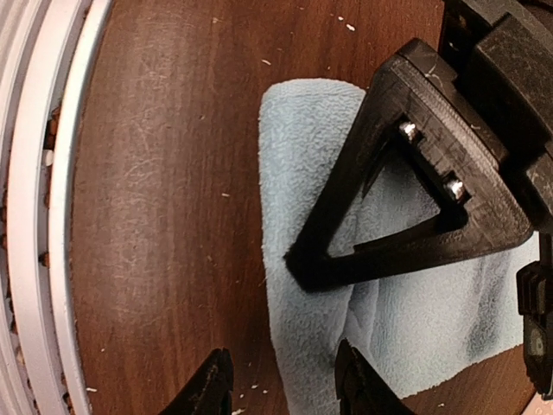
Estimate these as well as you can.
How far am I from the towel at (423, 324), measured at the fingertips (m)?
The towel is 0.090 m away.
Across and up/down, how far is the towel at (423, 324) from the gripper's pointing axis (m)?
Move the gripper 0.076 m right and 0.028 m down.
